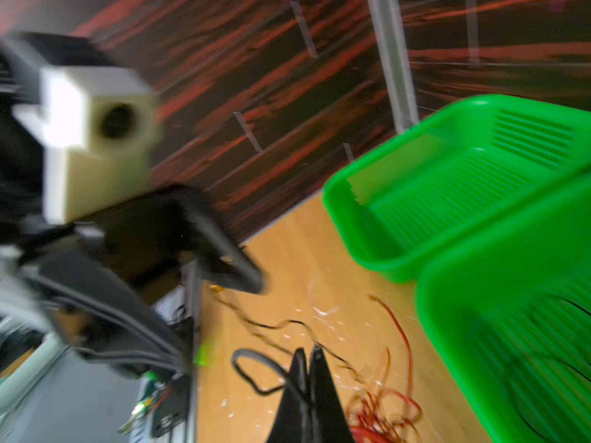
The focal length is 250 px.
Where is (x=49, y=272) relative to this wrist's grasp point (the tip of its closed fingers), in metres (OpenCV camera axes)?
(-0.118, -0.027, 0.026)

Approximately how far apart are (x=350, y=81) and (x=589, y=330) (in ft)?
2.078

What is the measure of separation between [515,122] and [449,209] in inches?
6.95

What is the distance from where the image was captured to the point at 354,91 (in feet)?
2.195

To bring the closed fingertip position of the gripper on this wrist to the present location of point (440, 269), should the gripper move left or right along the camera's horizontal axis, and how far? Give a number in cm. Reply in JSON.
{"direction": "right", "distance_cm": 16.7}

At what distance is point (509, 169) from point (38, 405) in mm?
1154

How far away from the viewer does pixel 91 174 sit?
13.8 cm

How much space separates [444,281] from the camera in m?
0.287

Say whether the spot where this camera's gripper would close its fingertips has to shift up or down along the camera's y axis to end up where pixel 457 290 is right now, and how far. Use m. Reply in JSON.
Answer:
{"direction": "down", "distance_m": 0.030}

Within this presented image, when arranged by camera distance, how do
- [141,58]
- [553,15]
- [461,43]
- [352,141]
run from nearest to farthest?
[553,15] < [461,43] < [141,58] < [352,141]

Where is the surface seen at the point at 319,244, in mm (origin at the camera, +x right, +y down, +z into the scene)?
(56, 47, 551)

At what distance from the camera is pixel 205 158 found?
2.113 feet

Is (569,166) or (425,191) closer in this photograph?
(569,166)

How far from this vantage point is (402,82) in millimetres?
663

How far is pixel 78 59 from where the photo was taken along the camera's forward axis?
0.108 metres

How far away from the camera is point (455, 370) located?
21.3 centimetres

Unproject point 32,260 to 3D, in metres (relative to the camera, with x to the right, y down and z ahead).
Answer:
(-0.129, 0.018, 0.129)

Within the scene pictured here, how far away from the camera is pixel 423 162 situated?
0.520 meters

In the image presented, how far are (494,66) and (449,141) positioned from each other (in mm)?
134

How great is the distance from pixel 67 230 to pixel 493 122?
0.617m

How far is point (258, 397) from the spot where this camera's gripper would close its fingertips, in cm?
36.7

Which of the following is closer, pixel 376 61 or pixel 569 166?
pixel 569 166

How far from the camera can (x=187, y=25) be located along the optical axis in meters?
0.512

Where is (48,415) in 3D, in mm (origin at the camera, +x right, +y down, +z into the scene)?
(-559, 412, 597)

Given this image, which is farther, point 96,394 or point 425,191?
point 96,394

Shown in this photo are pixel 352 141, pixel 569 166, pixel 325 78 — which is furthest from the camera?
pixel 352 141

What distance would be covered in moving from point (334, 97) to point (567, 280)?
1.900 feet
